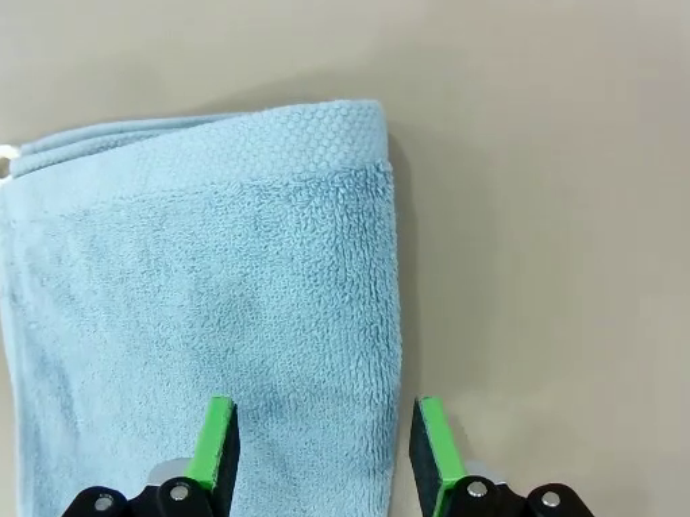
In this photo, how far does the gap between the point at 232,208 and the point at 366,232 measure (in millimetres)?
41

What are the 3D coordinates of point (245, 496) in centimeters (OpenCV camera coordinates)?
(-3.5, 8.4, 15.7)

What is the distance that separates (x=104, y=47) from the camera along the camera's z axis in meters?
0.18

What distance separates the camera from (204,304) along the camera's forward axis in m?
0.15

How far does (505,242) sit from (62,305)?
16.6 cm

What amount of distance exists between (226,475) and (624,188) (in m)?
0.16

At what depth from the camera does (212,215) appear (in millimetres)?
145

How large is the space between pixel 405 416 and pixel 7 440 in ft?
0.71

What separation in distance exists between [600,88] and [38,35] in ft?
0.79

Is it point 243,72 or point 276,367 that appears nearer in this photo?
point 276,367

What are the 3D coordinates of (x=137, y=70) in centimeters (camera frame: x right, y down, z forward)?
(-8.3, -7.7, 17.6)

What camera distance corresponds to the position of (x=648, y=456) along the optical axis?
0.16 meters

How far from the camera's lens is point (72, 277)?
164 millimetres

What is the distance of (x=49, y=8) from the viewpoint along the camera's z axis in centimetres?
18.0

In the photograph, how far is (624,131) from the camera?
150mm

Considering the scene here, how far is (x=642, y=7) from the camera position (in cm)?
14.3

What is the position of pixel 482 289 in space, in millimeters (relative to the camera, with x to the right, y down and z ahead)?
(47, 10, 164)

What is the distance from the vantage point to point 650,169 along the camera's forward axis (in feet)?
0.49

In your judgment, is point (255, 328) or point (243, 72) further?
point (243, 72)

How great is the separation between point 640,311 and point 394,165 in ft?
0.34
